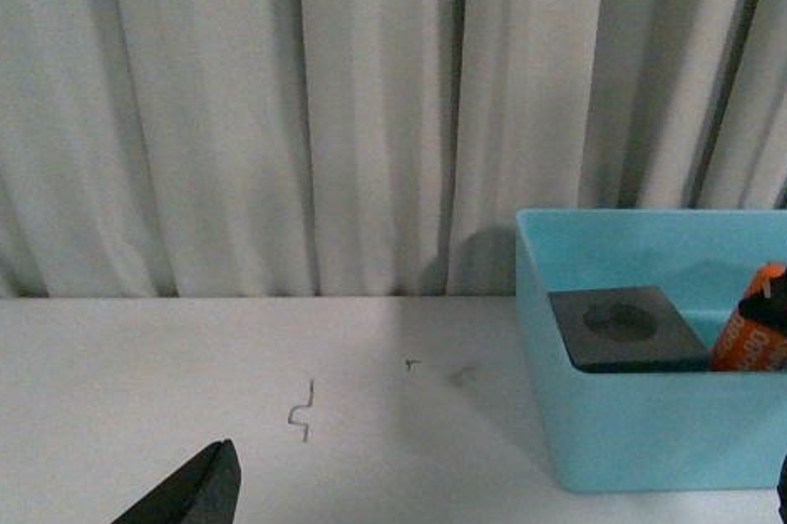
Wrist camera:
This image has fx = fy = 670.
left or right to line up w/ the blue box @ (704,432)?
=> right
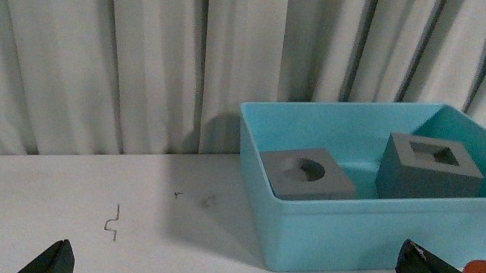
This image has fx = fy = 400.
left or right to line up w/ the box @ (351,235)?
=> right
